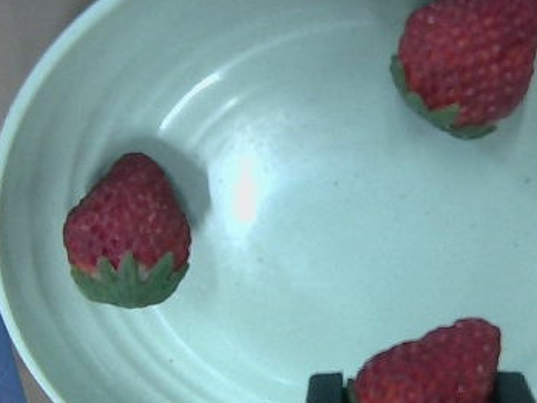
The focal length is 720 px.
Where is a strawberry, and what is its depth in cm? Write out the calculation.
Position in the image: (127, 232)
Opposite edges: (84, 293), (174, 193)
Apparent span = √((174 − 84)² + (293 − 193)²) = 135 px
Real span ≈ 3.3 cm
Distance from the camera = focal length × real span / apparent span = 720 × 3.3 / 135 = 17.6 cm
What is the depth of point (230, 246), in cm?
20.5
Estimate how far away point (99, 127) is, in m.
0.175
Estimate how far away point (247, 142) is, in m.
0.187
